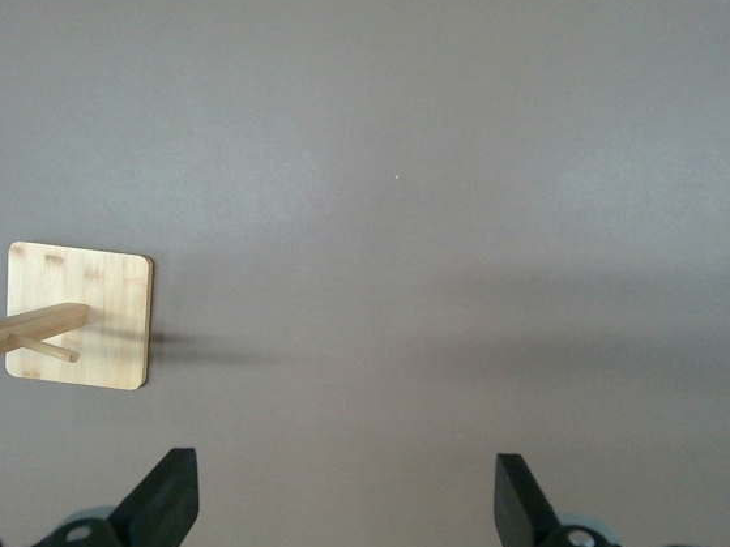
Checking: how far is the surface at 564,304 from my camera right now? Approximately 59.4 cm.
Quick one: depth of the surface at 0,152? I'd say 58.8 cm.
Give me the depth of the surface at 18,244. About 58.6 cm from the camera.
